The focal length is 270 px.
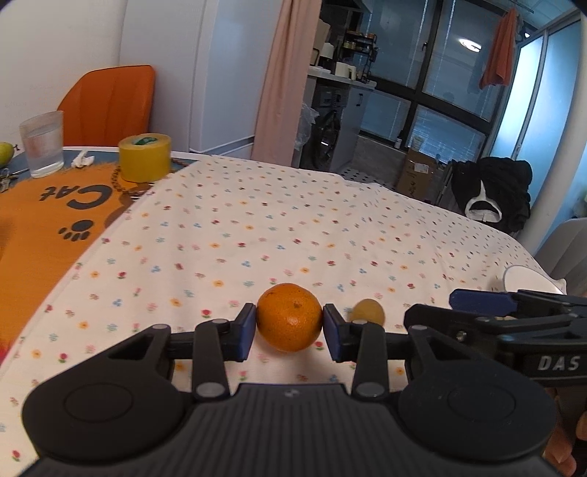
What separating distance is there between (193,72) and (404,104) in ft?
7.517

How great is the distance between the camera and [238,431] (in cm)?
4.5

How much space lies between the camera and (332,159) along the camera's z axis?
6.958ft

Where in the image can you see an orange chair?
(110, 105)

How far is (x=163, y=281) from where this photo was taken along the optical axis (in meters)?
0.184

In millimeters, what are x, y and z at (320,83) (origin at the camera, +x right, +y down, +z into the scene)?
(169, -933, 1365)

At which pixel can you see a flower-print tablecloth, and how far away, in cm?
(256,234), 27.9 cm

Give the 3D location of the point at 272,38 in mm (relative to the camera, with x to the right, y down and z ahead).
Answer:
(-74, -797, 827)

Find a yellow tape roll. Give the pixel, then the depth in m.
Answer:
(145, 156), 0.313 m

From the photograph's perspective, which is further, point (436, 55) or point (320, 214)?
point (436, 55)

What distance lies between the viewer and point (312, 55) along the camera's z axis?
1.317 m

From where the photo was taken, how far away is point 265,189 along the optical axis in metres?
0.365

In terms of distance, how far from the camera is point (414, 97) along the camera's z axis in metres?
2.171

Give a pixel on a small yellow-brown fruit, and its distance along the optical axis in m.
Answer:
(367, 311), 0.196 m

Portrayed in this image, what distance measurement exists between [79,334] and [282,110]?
1124 millimetres

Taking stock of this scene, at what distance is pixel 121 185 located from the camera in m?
0.315

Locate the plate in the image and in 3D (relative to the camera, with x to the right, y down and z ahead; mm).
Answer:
(525, 277), at (314, 43, 264)

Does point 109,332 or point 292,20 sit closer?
point 109,332

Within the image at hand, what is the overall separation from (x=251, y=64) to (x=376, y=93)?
6.622 ft

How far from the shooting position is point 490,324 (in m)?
0.094

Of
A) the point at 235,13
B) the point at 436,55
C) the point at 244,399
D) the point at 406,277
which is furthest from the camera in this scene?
the point at 436,55

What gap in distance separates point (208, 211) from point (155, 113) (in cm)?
77.0
